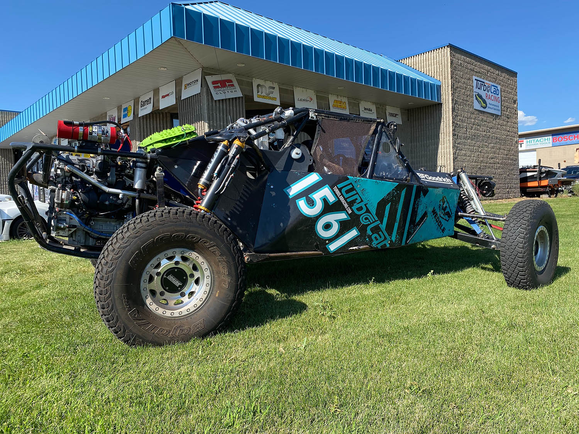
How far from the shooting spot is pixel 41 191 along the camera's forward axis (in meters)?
4.50

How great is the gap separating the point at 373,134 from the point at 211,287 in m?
2.59

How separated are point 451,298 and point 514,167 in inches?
813

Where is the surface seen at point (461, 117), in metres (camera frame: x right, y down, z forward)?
(7.92, -4.58, 17.83)

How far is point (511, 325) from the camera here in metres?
3.20

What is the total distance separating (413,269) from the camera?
5.28 metres

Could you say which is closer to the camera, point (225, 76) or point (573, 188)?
point (225, 76)

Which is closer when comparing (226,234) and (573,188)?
(226,234)

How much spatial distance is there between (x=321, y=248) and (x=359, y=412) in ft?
6.50

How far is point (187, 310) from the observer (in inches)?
113

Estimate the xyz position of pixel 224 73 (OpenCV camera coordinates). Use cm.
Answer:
(-186, -412, 1113)

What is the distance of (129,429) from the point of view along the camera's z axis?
1.86 m

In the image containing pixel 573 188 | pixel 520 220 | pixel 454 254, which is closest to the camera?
pixel 520 220

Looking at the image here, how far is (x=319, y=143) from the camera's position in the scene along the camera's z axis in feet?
13.1

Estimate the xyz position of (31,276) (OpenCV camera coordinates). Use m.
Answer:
(-3.45, 0.79, 5.19)

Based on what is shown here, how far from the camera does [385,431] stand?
187 centimetres

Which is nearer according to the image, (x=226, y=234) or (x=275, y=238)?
(x=226, y=234)

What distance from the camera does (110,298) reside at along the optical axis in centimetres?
261

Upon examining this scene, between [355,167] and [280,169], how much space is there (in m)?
0.91

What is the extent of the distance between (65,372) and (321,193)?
2.50 meters

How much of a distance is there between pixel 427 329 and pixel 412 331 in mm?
146

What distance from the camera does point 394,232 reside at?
173 inches

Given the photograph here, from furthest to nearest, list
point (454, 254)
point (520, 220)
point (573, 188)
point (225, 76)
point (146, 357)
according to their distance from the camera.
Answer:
1. point (573, 188)
2. point (225, 76)
3. point (454, 254)
4. point (520, 220)
5. point (146, 357)
